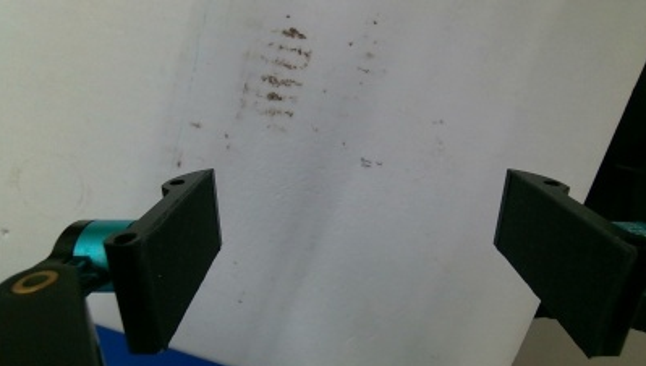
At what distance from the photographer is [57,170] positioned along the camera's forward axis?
262 millimetres

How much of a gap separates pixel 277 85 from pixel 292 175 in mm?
65

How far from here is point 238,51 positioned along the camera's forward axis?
0.24 m

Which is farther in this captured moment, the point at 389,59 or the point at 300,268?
the point at 300,268

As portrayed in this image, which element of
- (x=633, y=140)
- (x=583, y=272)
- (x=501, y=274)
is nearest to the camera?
(x=583, y=272)

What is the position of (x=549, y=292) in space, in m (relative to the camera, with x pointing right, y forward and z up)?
(0.055, 0.085, -0.027)

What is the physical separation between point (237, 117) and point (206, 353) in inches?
7.45

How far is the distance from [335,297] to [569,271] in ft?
0.69

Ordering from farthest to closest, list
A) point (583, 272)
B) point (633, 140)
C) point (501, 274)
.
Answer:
point (633, 140), point (501, 274), point (583, 272)

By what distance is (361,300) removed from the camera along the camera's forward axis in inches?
10.70

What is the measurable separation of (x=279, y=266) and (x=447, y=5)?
22.2cm

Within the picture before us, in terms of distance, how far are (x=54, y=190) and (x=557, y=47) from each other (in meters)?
0.38

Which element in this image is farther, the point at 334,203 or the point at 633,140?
the point at 633,140

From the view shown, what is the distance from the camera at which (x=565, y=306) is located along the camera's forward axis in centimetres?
7.9

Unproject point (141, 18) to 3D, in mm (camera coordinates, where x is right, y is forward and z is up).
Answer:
(-126, 244, 114)

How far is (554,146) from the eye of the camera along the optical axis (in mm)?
250

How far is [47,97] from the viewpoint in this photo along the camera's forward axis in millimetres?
254

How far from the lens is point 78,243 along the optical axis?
3.06 inches

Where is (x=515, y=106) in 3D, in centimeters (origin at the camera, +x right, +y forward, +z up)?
(13.7, 24.6, 5.5)

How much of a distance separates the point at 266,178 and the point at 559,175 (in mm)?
214

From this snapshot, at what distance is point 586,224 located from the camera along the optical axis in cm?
7.3

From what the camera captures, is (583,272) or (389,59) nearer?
(583,272)

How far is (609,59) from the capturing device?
9.44 inches
